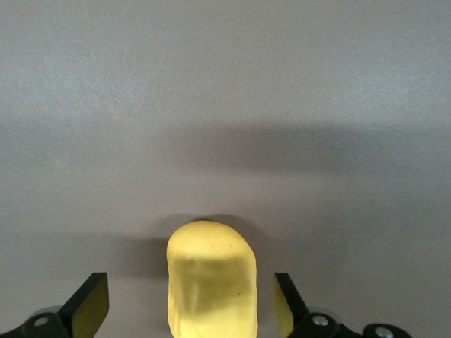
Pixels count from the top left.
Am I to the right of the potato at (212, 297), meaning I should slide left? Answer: Nope.
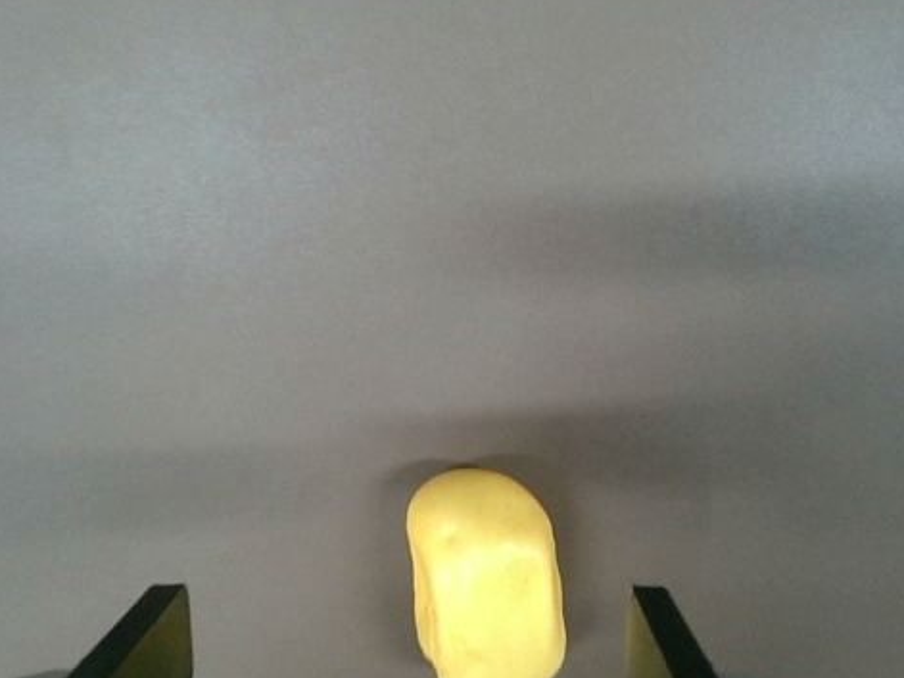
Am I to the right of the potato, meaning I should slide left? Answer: Nope.
